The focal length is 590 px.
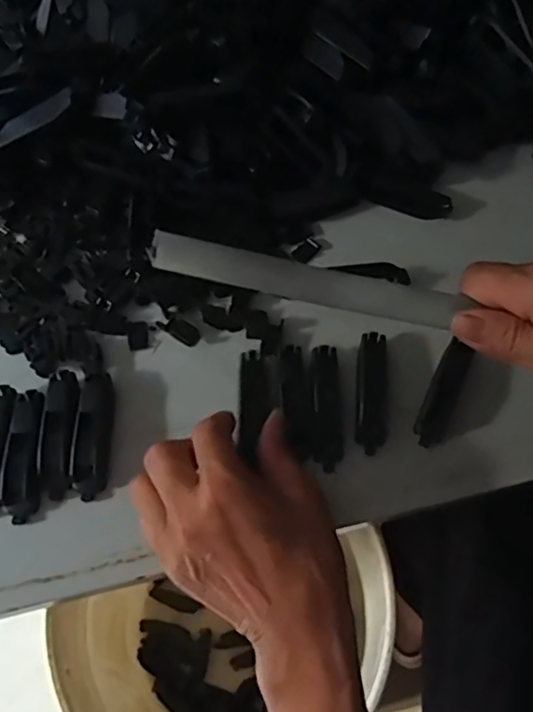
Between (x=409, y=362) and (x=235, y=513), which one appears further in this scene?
(x=409, y=362)

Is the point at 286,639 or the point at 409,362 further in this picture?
the point at 409,362

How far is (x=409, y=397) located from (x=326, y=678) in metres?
0.164

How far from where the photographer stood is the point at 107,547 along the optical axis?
1.100ft

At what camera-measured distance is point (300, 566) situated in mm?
276

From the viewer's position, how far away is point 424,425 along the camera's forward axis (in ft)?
1.172

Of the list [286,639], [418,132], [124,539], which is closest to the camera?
[286,639]

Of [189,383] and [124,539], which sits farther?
[189,383]

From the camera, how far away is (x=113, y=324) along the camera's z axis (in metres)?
0.396

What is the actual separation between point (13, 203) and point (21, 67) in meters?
0.095

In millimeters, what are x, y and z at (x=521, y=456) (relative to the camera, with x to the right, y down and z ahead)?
(153, 60, 350)

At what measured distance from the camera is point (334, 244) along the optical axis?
42.6cm

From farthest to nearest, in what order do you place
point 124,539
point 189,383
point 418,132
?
point 418,132 > point 189,383 > point 124,539

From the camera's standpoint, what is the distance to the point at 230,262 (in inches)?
11.08

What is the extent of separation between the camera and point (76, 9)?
0.472m

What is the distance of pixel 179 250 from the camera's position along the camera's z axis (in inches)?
11.08

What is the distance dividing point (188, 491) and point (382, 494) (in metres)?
0.121

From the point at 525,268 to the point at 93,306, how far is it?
270mm

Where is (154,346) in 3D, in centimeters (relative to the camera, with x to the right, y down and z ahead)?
(-7.3, -0.7, 39.1)

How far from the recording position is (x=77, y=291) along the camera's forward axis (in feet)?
1.341

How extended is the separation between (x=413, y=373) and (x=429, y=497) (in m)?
0.075

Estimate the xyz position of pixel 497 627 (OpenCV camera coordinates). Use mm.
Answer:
(170, 198, 432)

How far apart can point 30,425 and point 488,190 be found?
0.363m
